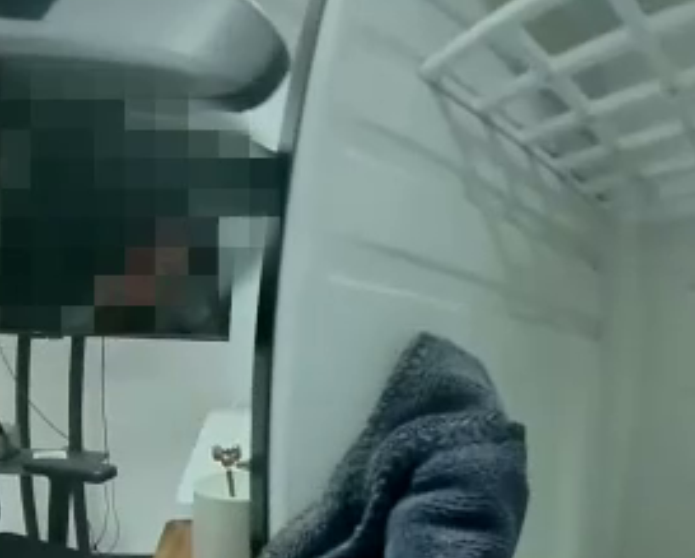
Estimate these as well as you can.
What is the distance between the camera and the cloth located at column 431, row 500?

The camera is 84 millimetres from the cloth located at column 431, row 500.

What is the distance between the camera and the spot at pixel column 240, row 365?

The camera is 1545 millimetres from the spot at pixel column 240, row 365.

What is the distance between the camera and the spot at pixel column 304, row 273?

The camera is 108 millimetres from the spot at pixel column 304, row 273.

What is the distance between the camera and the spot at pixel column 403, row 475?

The camera is 92 millimetres from the spot at pixel column 403, row 475.

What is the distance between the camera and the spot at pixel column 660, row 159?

The camera is 160 millimetres from the spot at pixel column 660, row 159.

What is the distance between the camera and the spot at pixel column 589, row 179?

The camera is 190 millimetres from the spot at pixel column 589, row 179.

